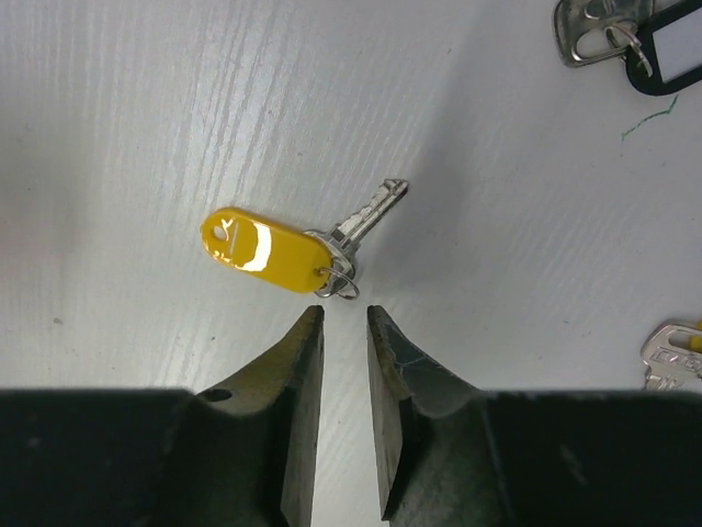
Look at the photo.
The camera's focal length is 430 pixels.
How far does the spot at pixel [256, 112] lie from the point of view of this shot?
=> 137 mm
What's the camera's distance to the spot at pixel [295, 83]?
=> 132 mm
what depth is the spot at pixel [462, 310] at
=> 159 mm
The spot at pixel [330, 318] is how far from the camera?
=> 167 mm
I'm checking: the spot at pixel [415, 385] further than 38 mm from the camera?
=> yes
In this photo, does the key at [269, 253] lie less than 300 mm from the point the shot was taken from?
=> yes
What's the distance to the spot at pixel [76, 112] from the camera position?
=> 143 mm
